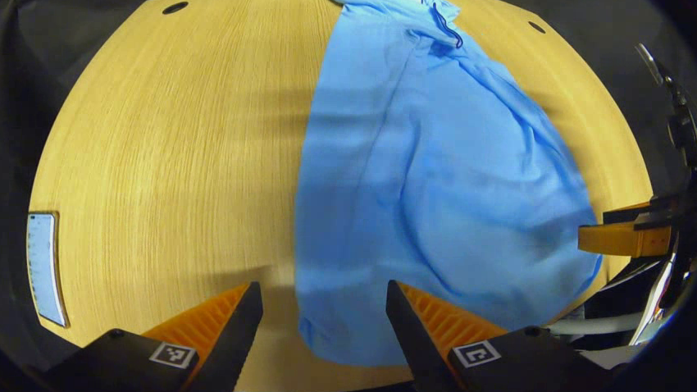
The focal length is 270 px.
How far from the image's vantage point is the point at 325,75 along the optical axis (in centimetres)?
25.7

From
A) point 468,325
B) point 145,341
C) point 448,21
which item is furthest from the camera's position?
point 448,21

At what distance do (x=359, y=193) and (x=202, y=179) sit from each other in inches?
5.46

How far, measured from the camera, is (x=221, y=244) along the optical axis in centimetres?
19.1

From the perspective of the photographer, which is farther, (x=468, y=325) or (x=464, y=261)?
(x=464, y=261)

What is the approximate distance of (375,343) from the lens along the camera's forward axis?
173mm

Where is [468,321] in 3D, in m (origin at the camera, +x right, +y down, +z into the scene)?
(0.057, 0.066, 0.100)

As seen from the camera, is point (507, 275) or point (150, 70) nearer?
point (507, 275)

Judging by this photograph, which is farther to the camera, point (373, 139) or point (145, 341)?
point (373, 139)

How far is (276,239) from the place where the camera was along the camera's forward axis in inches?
7.82

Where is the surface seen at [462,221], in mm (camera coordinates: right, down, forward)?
(99, 26, 213)

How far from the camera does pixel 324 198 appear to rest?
0.210 m

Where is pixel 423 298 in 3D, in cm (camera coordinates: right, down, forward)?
(4.1, 6.3, 12.8)

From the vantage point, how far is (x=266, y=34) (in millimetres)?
279

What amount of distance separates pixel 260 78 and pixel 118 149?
0.188 meters

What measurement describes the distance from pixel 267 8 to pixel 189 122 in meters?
0.276

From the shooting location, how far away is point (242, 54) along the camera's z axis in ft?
0.856

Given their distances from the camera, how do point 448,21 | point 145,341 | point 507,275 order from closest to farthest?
point 145,341 < point 507,275 < point 448,21

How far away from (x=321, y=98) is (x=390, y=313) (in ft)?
0.729

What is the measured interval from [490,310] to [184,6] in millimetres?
704

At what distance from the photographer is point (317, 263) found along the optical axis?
0.192 m

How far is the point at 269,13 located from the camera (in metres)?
0.300

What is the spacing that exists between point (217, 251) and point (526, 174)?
0.314 metres
